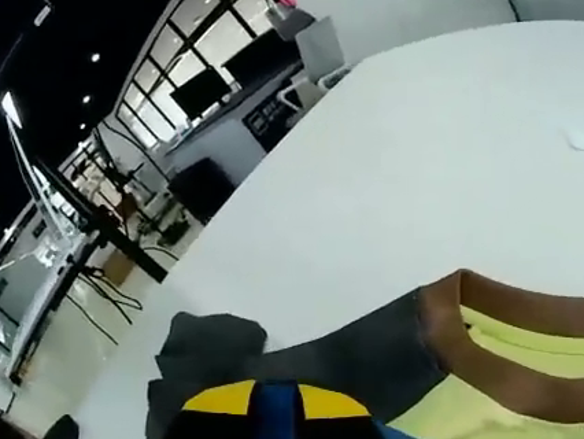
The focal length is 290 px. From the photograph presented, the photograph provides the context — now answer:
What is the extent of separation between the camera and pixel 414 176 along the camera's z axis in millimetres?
236

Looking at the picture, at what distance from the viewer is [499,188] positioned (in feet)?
0.556

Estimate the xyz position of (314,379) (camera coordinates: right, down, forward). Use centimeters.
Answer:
(1.3, 8.0, 13.1)

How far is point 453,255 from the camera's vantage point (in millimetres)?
157

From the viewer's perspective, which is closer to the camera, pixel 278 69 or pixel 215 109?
pixel 278 69

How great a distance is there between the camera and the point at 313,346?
0.148 metres

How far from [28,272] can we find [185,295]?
5883 mm

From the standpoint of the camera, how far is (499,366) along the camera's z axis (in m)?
0.088

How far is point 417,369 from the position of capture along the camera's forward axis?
111 millimetres

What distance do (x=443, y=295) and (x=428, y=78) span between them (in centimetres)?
40.5

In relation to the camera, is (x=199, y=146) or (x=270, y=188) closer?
(x=270, y=188)

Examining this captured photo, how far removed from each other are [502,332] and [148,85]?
18.394 ft

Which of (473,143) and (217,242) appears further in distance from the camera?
(217,242)

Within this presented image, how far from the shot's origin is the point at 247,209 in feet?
1.257

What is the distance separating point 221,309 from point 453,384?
0.205 metres

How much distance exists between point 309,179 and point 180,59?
4508 mm

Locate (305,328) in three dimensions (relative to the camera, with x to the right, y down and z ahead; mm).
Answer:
(9, 71, 181)

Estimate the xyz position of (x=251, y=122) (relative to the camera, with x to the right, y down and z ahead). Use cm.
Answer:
(-26.5, -66.5, 189.1)

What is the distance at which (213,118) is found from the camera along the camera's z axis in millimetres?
2178

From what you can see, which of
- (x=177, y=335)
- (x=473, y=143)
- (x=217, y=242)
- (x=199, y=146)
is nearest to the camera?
(x=177, y=335)

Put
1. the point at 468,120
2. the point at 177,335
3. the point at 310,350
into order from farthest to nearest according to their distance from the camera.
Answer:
the point at 468,120 → the point at 177,335 → the point at 310,350

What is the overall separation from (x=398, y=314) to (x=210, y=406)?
0.320 ft

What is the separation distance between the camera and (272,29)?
8.474ft
